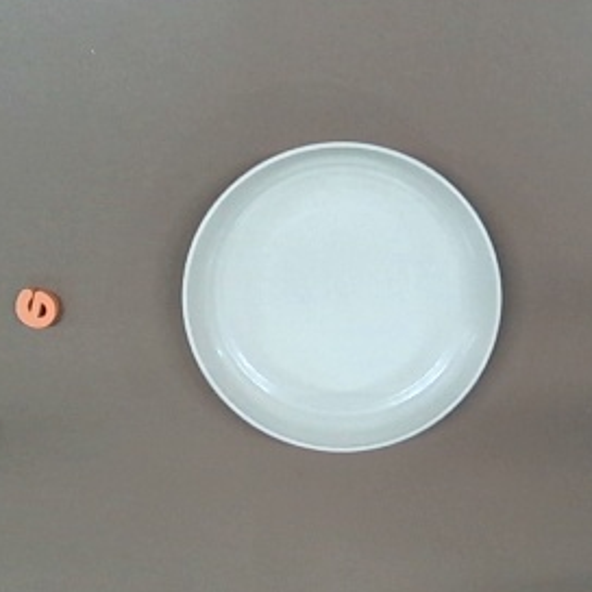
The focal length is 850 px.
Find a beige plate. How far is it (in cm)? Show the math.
Pixel: (342, 294)
Opposite edges: (181, 297), (501, 297)
Size in the image = 501 − 181 = 320 px
True size ≈ 19.9 cm
Depth = focal length × true size / size in the image = 850 × 19.9 / 320 = 52.9 cm
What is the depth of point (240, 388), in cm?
54.9
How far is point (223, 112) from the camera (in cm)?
51.7
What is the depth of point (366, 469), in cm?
58.2
